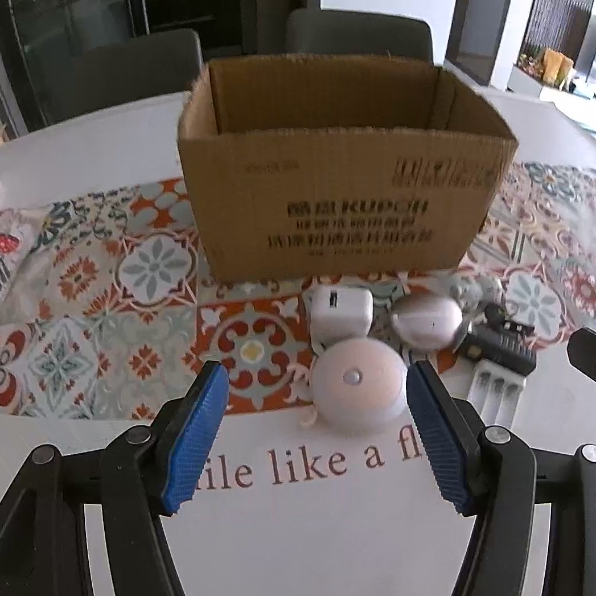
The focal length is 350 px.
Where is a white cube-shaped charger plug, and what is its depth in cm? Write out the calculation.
Position in the image: (341, 316)
Endpoints: (309, 316), (373, 316)
Span in the image = 373 - 309 = 64 px
Physical span ≈ 4.6 cm
Distance from the camera = focal length × physical span / span in the image = 350 × 4.6 / 64 = 25.2 cm
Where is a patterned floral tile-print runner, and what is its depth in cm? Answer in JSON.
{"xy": [94, 290], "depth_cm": 29.7}
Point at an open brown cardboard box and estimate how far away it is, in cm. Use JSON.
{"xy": [338, 188], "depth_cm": 22.8}
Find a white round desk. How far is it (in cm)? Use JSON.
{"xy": [299, 563], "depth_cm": 17.8}
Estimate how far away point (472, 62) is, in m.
2.91
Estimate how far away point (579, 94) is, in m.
1.88
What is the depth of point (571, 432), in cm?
22.8
